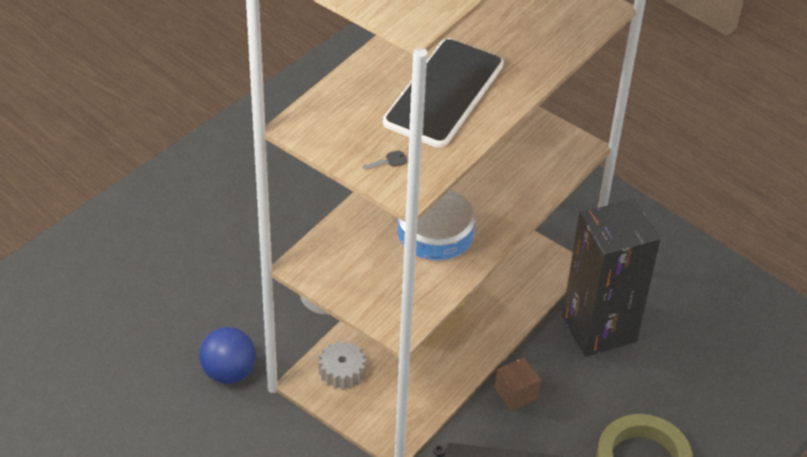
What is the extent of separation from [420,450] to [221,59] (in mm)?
1959

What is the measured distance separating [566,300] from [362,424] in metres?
0.300

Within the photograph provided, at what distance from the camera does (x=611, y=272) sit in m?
1.821

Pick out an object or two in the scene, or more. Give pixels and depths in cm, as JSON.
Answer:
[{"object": "gear", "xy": [342, 365], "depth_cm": 187.6}, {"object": "box", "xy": [610, 276], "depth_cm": 182.6}]

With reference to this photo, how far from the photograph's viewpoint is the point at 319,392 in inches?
73.90

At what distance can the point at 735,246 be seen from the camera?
329.8 cm

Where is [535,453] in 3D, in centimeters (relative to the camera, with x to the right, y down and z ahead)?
(14.9, 25.5, 179.9)

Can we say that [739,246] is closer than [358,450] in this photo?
No

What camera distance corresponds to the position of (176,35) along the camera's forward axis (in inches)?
144.95

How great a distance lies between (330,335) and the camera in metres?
1.935

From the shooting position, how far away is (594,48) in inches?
65.51

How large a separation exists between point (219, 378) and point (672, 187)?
5.776ft

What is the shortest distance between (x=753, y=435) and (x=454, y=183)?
0.568m

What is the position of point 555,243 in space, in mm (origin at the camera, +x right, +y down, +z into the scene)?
(196, 19, 2047)

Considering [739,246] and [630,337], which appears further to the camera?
[739,246]

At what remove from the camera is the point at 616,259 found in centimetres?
180.5

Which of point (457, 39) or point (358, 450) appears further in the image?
point (358, 450)

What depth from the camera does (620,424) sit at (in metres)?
1.839
